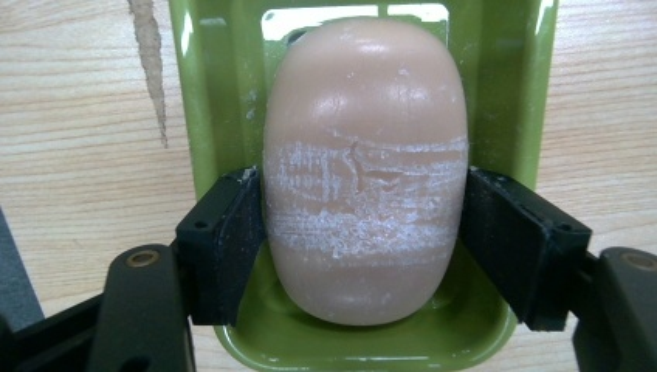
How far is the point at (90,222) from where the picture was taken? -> 132 millimetres
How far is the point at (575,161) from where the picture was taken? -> 123 millimetres
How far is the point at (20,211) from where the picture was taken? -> 132 millimetres
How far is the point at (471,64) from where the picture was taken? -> 92 millimetres
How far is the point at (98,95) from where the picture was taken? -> 121 millimetres
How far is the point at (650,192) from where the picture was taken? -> 125 millimetres
